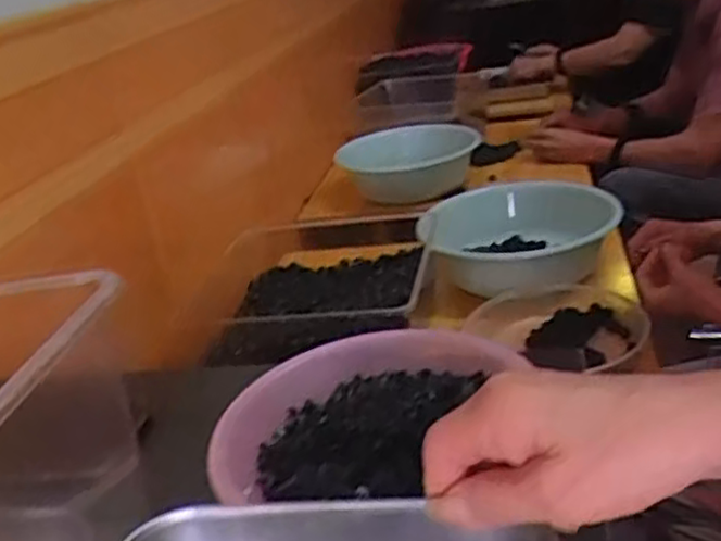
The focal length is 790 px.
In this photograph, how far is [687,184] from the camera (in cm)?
163.6

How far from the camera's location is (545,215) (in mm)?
1376

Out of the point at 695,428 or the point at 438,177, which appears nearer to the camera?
the point at 695,428

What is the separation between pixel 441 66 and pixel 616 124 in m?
0.725

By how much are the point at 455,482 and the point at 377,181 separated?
1329mm

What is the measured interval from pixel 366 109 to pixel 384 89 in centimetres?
11.0

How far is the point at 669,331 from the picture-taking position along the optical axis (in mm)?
1343

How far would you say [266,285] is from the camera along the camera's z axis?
1175 mm

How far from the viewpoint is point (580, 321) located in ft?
3.540

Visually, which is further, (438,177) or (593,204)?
(438,177)

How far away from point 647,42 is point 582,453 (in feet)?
7.261

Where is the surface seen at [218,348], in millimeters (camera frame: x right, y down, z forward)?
(-173, 95, 967)

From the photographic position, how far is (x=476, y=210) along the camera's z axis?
1.396 meters

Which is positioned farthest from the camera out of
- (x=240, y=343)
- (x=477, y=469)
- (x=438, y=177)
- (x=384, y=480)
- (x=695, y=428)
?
(x=438, y=177)

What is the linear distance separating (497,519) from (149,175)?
1768mm

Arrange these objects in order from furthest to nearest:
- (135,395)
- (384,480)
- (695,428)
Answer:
(135,395)
(384,480)
(695,428)

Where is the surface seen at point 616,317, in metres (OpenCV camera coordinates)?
(0.354, 0.065, 1.074)

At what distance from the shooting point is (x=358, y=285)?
3.772 ft

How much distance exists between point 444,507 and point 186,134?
158.5cm

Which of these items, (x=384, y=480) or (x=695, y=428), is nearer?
(x=695, y=428)

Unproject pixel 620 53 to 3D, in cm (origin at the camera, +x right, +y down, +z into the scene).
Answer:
(75.7, -63.1, 225.6)

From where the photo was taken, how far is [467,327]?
1128mm

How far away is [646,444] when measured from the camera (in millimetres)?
294
